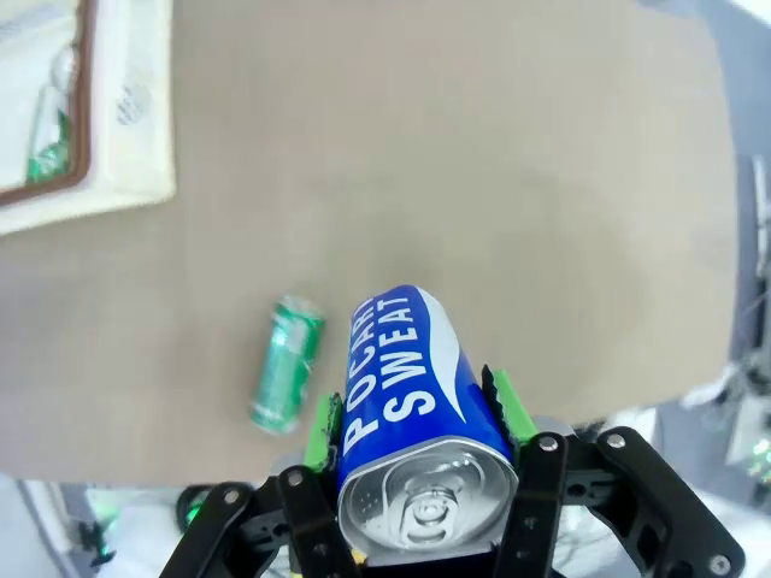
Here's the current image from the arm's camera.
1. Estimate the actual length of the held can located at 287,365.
Looks like 14.2 centimetres.
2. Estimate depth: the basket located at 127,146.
Estimated at 29.3 centimetres.
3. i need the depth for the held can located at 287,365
Around 42.0 centimetres.
